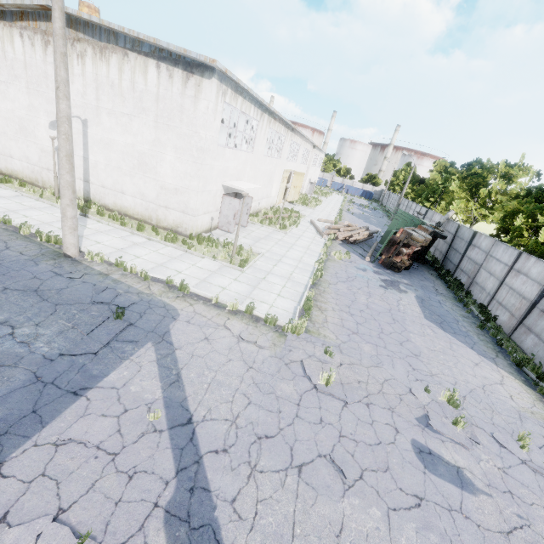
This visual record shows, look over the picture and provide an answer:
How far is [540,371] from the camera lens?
10.4 meters

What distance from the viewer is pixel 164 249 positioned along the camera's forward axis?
1284 cm

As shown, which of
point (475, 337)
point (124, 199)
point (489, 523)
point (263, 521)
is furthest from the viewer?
point (124, 199)

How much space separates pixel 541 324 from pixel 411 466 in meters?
10.7

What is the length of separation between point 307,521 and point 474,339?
11382 mm

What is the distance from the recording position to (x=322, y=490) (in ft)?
16.1

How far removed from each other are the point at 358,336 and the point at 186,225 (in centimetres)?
1033

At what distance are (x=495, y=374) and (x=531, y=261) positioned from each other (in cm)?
723

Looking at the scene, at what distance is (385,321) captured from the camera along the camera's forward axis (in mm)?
11547

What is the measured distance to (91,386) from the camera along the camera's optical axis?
18.7 feet

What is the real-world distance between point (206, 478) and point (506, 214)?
2315 cm

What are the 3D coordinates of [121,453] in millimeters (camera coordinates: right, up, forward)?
(-2590, -3133, 4695)

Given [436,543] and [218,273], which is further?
[218,273]

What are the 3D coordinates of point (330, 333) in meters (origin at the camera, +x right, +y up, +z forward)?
(2.07, -2.19, 9.69)

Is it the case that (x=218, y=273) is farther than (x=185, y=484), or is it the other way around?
(x=218, y=273)

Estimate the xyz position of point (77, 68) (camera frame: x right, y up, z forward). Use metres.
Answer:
(-9.65, 10.12, 13.52)

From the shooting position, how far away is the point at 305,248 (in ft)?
60.8

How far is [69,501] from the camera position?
3.97m

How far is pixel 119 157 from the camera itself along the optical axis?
14492 millimetres

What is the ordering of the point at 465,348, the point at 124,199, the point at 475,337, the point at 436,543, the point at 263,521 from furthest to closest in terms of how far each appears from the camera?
the point at 124,199 → the point at 475,337 → the point at 465,348 → the point at 436,543 → the point at 263,521

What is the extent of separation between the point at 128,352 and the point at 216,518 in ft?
13.5

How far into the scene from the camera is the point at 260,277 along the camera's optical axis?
12.6 metres

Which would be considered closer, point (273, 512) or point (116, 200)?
point (273, 512)
